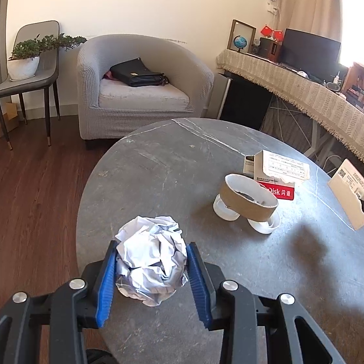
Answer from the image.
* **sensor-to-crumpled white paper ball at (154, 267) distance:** 9.7 centimetres
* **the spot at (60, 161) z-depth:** 95.6 centimetres
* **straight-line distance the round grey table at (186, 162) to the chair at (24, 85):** 110.3 centimetres
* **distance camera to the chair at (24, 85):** 74.2 centimetres
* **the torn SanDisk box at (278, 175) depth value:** 21.6 centimetres
